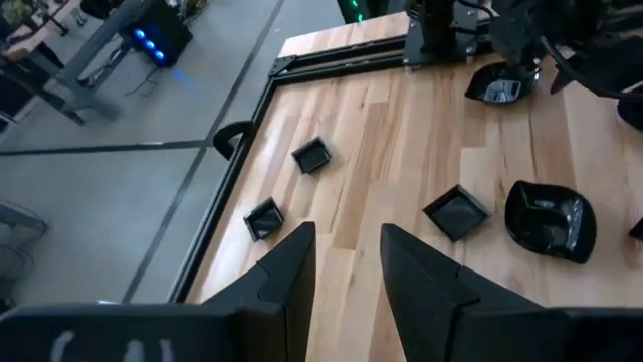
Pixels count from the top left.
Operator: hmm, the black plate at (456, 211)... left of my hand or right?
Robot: Right.
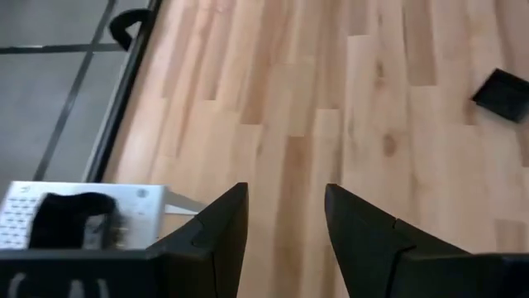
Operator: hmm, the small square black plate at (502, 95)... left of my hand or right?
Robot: Right.
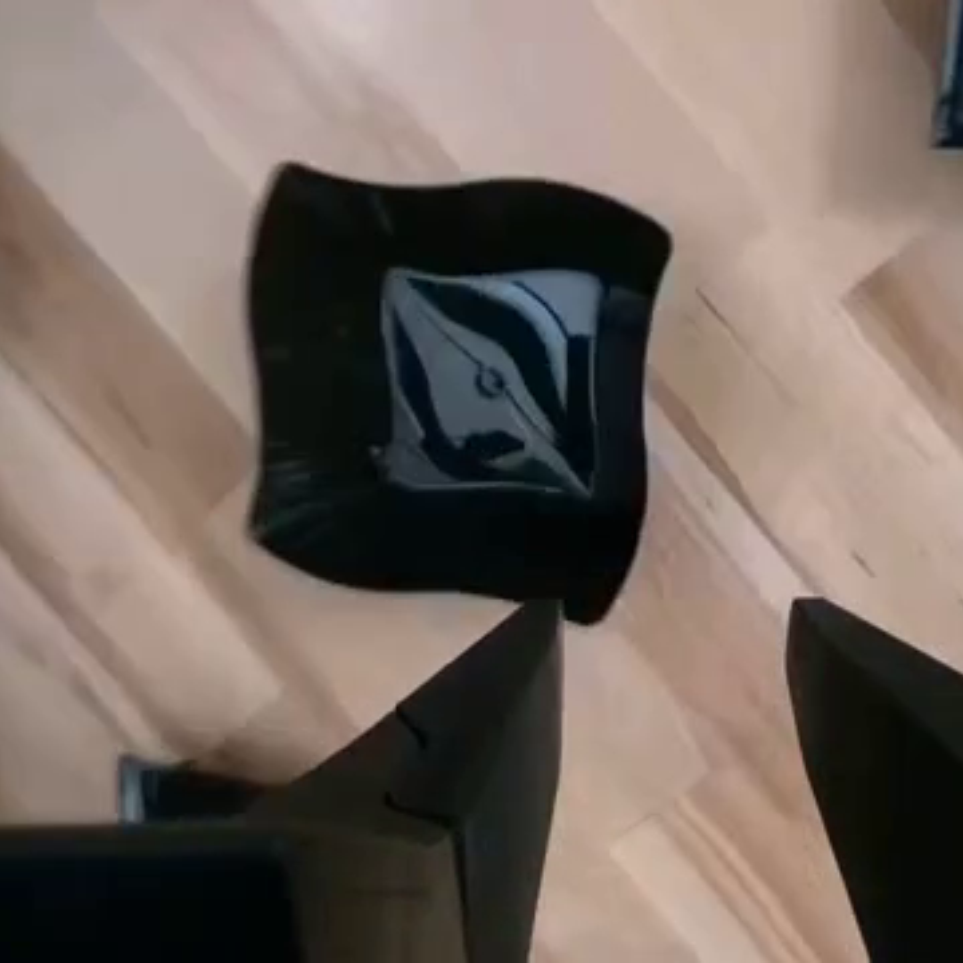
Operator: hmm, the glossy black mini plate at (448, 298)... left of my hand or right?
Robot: Left.
